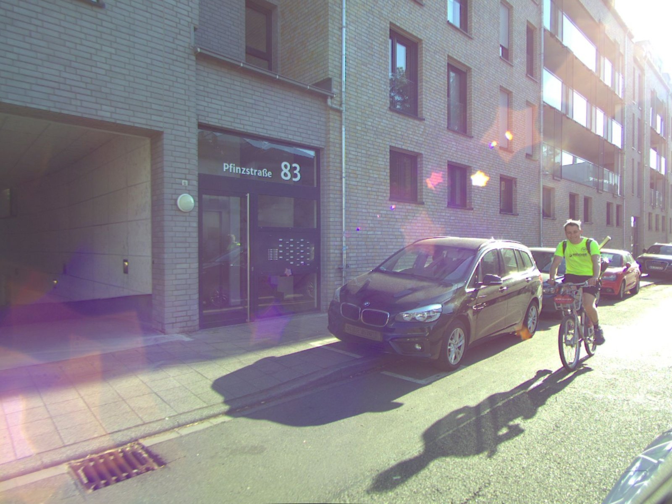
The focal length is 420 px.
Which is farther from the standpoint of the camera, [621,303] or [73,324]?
[621,303]

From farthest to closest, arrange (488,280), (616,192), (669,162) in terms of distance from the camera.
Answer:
(669,162)
(616,192)
(488,280)

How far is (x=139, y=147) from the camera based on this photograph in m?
6.93

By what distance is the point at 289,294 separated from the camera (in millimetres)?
12377

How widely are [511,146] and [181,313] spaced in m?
12.8

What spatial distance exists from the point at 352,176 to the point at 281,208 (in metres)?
2.11

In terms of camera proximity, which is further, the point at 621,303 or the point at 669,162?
the point at 669,162

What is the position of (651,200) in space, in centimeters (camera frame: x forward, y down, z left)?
(3055, -351, -2229)

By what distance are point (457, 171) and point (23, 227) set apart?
14319mm

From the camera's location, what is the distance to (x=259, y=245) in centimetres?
767

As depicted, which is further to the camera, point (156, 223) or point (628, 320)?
point (628, 320)

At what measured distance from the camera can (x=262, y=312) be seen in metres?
7.88

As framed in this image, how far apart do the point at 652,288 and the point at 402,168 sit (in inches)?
420

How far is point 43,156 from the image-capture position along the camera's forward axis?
9.84 metres

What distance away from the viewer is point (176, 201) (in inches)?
250

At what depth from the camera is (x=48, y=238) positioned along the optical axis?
12024mm

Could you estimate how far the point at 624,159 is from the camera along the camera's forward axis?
2581 centimetres

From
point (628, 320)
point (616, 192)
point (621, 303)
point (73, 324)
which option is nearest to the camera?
point (73, 324)

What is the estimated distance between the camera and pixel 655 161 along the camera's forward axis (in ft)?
102

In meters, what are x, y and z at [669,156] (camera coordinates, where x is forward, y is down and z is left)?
(35.62, -7.64, -27.48)

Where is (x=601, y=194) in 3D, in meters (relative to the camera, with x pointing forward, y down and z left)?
(22.22, -2.89, -13.73)

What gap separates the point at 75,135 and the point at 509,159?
12.9 metres

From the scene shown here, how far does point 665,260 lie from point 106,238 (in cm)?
2300
